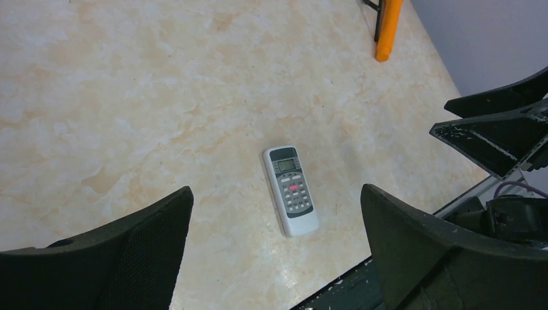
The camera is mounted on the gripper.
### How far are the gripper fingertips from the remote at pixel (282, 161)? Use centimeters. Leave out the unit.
26.7

